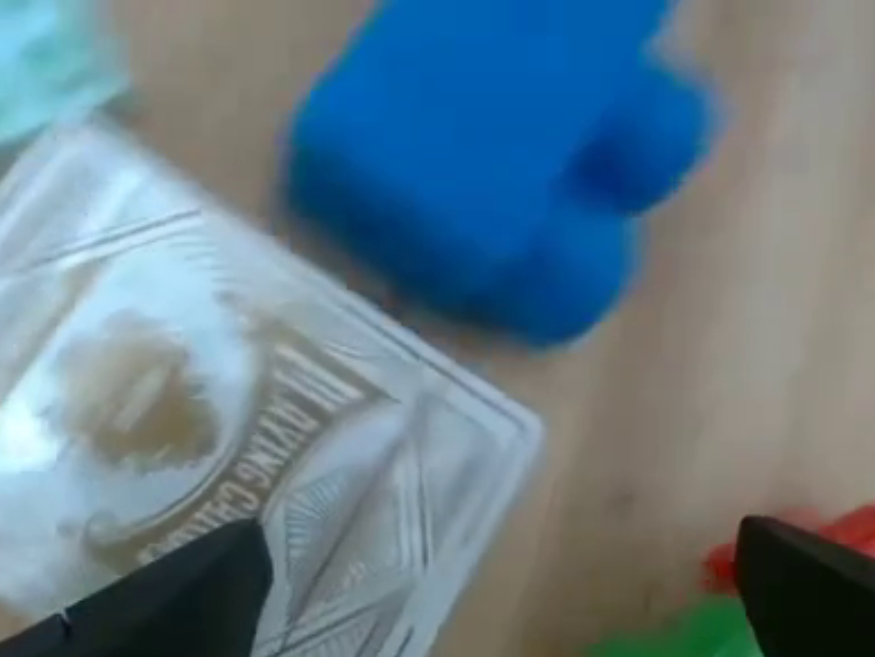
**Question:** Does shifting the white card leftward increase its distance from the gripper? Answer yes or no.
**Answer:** yes

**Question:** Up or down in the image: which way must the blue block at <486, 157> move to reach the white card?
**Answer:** down

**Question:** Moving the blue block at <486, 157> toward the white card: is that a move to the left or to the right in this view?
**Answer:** left

